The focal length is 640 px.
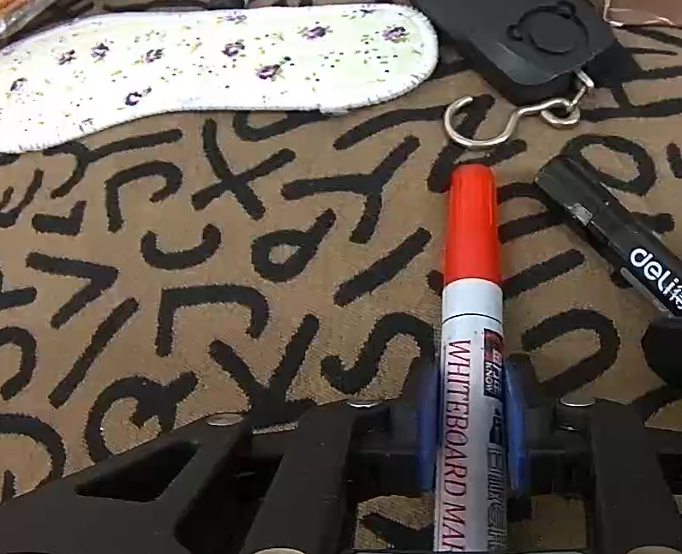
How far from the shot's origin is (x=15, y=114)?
0.235 m

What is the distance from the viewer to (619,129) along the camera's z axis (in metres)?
0.195

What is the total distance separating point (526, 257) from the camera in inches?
6.98

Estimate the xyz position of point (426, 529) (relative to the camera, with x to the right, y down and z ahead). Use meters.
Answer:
(0.018, 0.059, 0.140)

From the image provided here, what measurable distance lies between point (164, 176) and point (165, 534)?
0.160 meters

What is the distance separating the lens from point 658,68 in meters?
0.205

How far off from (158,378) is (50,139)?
0.111 metres

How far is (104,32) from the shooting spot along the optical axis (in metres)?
0.252

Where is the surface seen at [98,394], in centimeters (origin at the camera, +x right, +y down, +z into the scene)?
(-7.1, 3.4, 17.4)

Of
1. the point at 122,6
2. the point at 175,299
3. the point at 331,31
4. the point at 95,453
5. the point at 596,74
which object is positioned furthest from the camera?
the point at 122,6

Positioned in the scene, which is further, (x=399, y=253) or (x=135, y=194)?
(x=135, y=194)

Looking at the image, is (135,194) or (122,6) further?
(122,6)

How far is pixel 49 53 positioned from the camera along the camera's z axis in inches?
9.88

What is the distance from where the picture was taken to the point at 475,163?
0.186 metres

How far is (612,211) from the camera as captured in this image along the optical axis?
6.52 inches

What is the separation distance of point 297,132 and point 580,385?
4.86 inches

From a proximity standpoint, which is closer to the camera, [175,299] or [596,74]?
[175,299]

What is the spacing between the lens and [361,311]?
177mm

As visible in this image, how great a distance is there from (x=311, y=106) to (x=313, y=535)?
168mm

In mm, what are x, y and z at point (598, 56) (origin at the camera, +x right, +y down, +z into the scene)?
(87, -76, 198)

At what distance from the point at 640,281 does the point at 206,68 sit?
0.170 metres

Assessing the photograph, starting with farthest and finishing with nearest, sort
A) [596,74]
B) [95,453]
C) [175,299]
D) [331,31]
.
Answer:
1. [331,31]
2. [596,74]
3. [175,299]
4. [95,453]

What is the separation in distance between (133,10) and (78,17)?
3.0 cm
